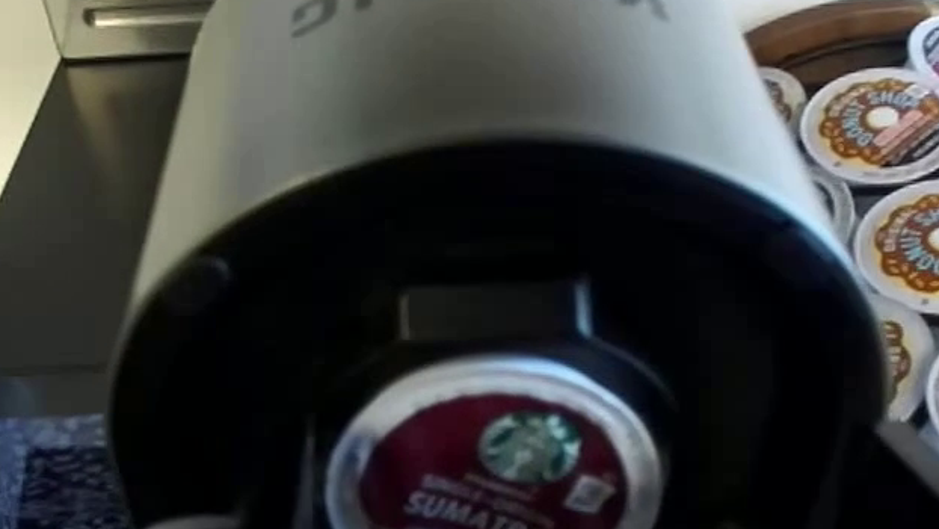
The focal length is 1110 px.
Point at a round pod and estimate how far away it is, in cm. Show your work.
Location: (495, 484)
Opposite edges: (336, 439), (652, 528)
Span in pixels = √((652 − 336)² + (528 − 439)²) = 328 px
Physical span ≈ 5.0 cm
Depth = focal length × physical span ÷ span in pixels = 1110 × 5.0 ÷ 328 = 16.9 cm
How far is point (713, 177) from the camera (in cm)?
13.8
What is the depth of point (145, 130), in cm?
36.8
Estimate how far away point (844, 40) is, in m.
0.419
